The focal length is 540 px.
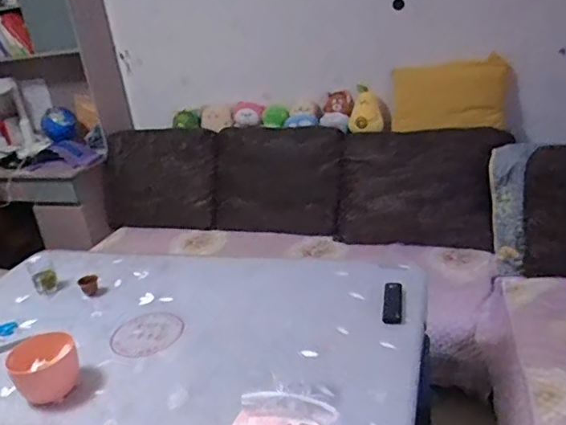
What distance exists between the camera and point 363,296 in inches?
54.33

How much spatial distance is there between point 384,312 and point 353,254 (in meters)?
0.938

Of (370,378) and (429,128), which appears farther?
(429,128)

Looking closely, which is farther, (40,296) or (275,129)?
(275,129)

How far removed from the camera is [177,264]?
1678 millimetres

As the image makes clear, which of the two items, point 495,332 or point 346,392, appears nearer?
point 346,392

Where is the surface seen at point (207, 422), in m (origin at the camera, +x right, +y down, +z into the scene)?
(-0.145, 0.402, 1.026)

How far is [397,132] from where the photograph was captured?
232.4 cm

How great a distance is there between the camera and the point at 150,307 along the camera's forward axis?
145.4 cm

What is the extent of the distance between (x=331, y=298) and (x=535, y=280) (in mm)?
795

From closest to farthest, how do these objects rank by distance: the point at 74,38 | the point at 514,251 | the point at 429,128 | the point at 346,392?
the point at 346,392 < the point at 514,251 < the point at 429,128 < the point at 74,38

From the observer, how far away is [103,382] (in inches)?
46.41

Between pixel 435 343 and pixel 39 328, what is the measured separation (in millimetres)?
1232

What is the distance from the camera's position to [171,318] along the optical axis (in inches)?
54.03

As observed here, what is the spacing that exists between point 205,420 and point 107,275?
0.755 metres

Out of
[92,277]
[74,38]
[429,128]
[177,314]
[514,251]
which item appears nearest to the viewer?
[177,314]

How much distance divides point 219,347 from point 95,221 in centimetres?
163.5

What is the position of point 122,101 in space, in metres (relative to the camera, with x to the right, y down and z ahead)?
(-0.837, -0.577, 2.778)

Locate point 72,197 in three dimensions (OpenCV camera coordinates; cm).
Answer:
(-100.5, -7.3, 254.2)

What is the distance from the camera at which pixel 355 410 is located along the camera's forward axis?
1023 mm

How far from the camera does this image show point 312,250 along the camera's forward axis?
7.189 ft

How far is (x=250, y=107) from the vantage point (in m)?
2.570

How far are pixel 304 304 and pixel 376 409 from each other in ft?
1.269
